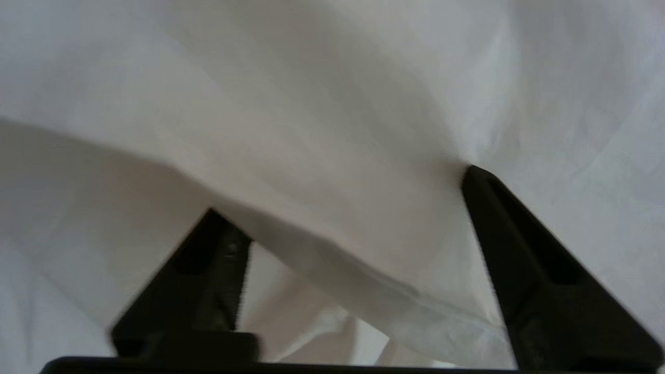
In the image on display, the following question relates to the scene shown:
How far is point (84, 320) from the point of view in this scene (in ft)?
0.517

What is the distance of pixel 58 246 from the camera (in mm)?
135

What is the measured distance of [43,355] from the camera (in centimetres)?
15.0

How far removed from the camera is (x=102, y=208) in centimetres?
12.4

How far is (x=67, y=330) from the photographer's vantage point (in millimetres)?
154

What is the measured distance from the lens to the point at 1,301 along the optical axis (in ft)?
0.451

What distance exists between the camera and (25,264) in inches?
5.55
